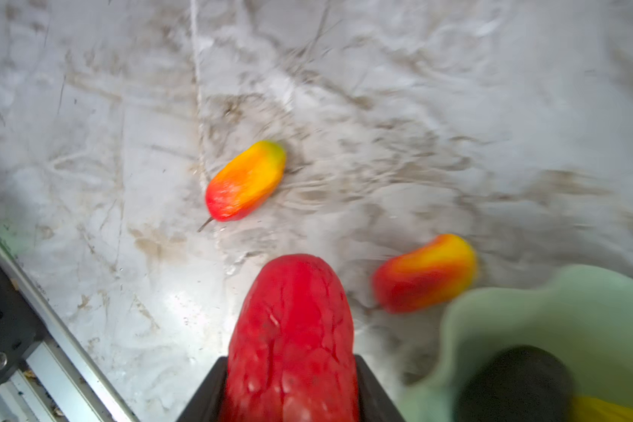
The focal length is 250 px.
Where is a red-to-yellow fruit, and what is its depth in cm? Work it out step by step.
Position in the image: (424, 277)
Edges: (377, 300), (475, 252)
Span in pixels = √((475 - 377)² + (300 - 252)²) = 109 px
Real span ≈ 7.7 cm
Distance = focal length × real span / span in pixels = 250 × 7.7 / 109 = 17.7 cm
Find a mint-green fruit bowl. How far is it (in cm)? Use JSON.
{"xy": [587, 316], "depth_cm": 16.5}
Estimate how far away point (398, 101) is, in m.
0.24
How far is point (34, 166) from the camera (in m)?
0.26
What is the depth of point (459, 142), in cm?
23.2
